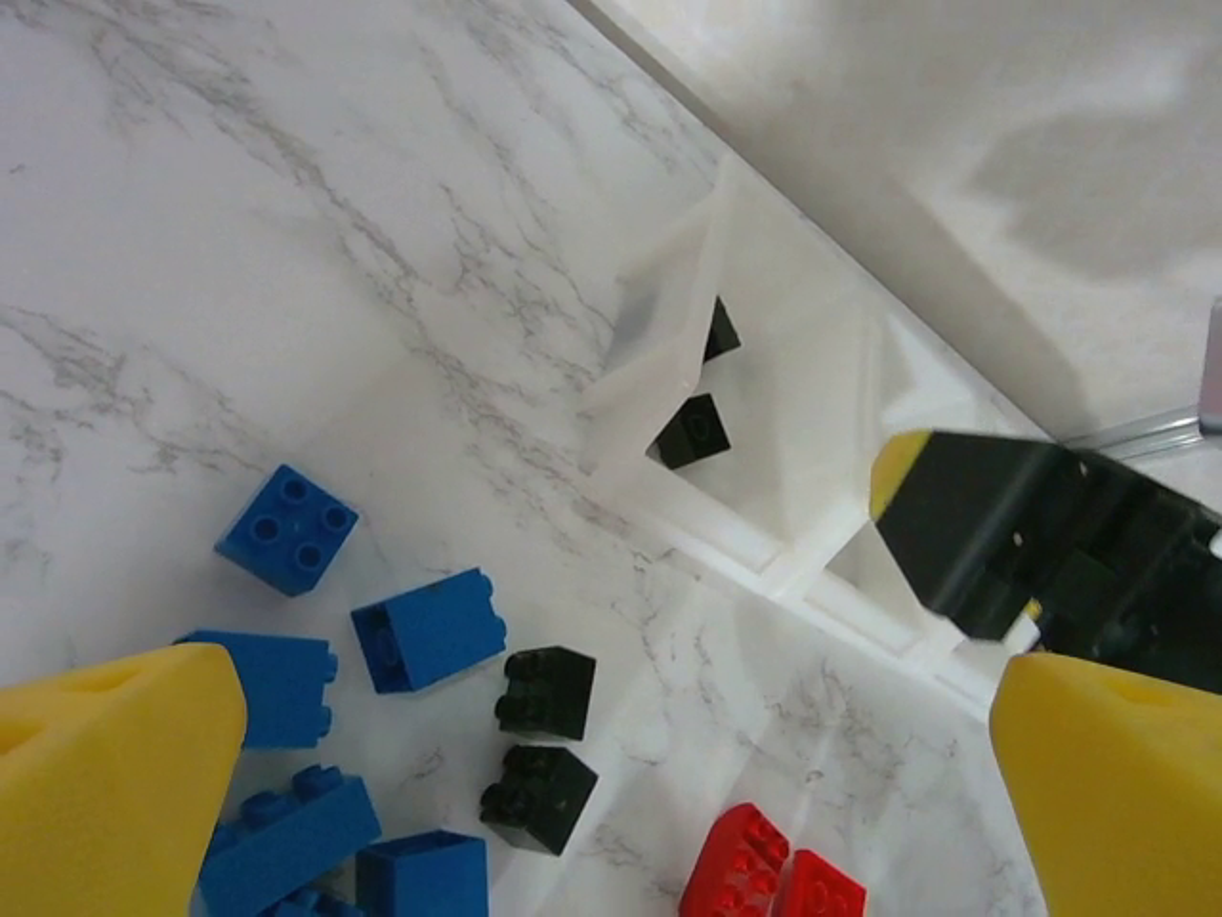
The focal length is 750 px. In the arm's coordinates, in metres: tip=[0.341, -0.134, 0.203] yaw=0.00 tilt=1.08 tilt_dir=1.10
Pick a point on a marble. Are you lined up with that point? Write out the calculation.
Marble: at (316, 237)
Where the gripper would land if lowered vertically: (218, 723)
Error right in the picture ≈ -0.001 m
Error up in the picture ≈ 0.184 m
Picture right, in the arm's axes = (cos(yaw), sin(yaw)) = (cos(0.00), sin(0.00)) = (1.000, 0.000)
Picture up, in the arm's axes = (-sin(yaw), cos(yaw)) = (0.000, 1.000)
Move = error right * picture right + error up * picture up = -0.001 * (1.000, 0.000) + 0.184 * (0.000, 1.000) = (-0.001, 0.184) m
Goal = tip + move = (0.341, -0.134) + (-0.001, 0.184) = (0.340, 0.050) m
Distance to move = sqrt((-0.001)^2 + 0.184^2) = 0.184 m
Lined up (within 0.02 m)? 0.184 >= 0.02, so no
